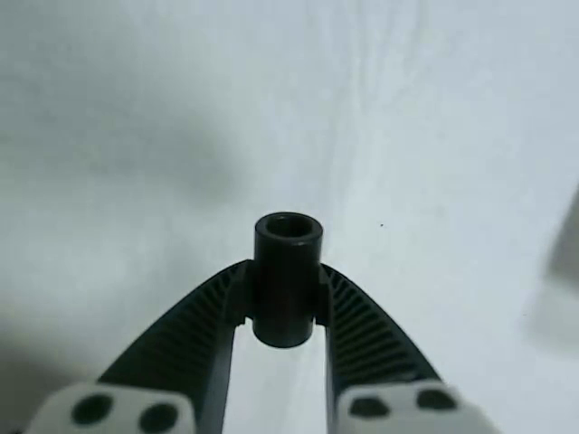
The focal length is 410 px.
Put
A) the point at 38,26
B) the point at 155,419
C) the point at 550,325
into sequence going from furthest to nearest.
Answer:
the point at 550,325 → the point at 38,26 → the point at 155,419

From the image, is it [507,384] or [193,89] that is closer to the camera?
[193,89]

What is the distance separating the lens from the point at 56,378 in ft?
0.57

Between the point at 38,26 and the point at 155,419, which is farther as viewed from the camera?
the point at 38,26

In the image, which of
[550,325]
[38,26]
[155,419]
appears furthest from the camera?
[550,325]

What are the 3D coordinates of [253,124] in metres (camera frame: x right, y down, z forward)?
(-0.017, -0.036, 0.158)

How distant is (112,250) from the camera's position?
0.16 m

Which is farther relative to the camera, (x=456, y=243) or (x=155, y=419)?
(x=456, y=243)

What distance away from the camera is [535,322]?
19.3 cm

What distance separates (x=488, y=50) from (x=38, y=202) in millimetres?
184

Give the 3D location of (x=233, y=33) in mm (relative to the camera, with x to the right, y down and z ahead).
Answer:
(-23, -68, 150)

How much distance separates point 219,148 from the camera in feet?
0.52

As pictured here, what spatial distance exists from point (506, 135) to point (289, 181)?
9.2 centimetres

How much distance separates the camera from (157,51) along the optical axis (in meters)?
0.15

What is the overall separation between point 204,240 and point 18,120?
0.08 m

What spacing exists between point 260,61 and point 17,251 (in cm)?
11.9

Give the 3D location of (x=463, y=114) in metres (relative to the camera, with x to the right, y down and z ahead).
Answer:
(0.068, -0.042, 0.166)

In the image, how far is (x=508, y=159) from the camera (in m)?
0.17

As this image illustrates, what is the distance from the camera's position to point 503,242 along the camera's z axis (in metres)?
0.18

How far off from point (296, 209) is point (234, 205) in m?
0.03

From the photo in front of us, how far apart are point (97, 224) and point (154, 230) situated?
0.070 ft

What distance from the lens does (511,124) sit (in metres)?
0.17

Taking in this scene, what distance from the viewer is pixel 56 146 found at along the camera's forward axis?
0.15 metres
